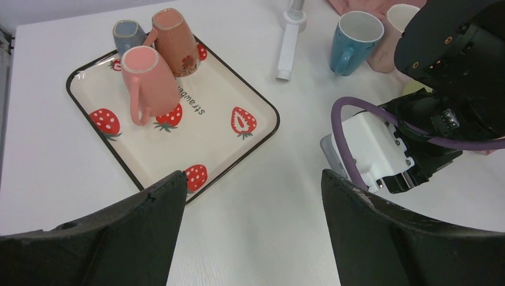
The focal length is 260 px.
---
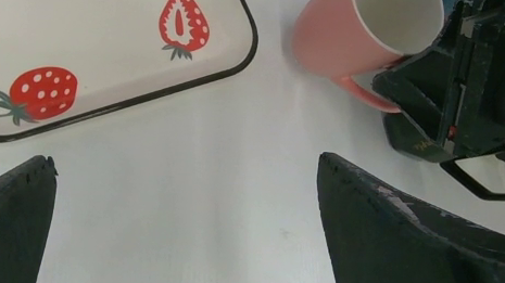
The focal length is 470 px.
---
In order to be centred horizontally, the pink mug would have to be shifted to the left.
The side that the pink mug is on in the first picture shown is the left.
